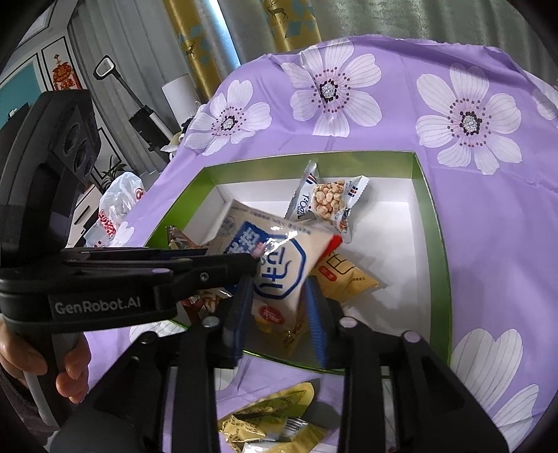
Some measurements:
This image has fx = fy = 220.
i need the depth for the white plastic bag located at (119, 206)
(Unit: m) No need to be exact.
0.63 m or so.
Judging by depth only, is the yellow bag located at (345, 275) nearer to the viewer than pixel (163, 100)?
Yes.
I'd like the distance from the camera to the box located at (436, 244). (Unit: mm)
118 mm, roughly.
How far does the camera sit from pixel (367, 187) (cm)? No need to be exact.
The camera is 23 cm from pixel (367, 187).
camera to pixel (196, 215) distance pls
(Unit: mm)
I'd estimate 273 mm.
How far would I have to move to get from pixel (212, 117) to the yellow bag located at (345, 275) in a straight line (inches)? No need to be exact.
Approximately 23 in.
